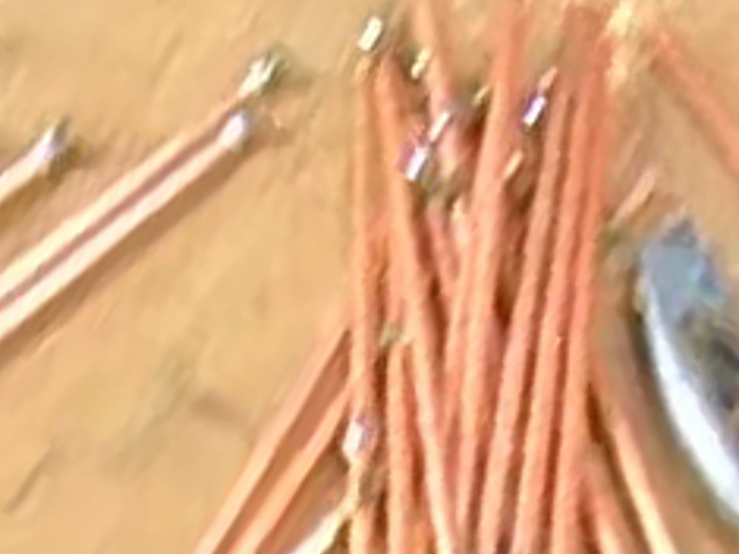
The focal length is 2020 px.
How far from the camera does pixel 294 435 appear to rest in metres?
0.72

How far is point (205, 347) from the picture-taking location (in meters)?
0.78

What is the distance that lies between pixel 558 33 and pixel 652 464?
220mm

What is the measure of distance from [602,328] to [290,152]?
0.567 feet

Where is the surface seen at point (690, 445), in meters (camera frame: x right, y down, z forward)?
(0.109, 0.058, 0.687)

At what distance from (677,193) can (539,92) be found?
0.08 metres

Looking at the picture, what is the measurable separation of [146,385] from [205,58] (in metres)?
0.18

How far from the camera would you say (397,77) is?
82.3 centimetres

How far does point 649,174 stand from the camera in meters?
0.79

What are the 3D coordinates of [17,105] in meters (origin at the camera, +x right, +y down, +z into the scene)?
(-0.152, -0.075, 0.898)

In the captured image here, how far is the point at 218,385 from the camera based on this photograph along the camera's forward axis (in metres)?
0.76

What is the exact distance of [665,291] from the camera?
2.402 ft

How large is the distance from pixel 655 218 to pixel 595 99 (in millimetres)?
67

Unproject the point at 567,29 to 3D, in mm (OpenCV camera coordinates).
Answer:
(82, -103, 835)

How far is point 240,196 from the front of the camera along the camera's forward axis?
2.708 feet

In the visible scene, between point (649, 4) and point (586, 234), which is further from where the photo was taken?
point (649, 4)

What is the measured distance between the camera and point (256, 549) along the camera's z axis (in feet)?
2.28

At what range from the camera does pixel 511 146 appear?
31.48 inches

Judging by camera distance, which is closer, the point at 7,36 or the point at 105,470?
the point at 105,470

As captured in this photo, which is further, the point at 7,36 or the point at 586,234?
the point at 7,36

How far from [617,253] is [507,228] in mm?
44
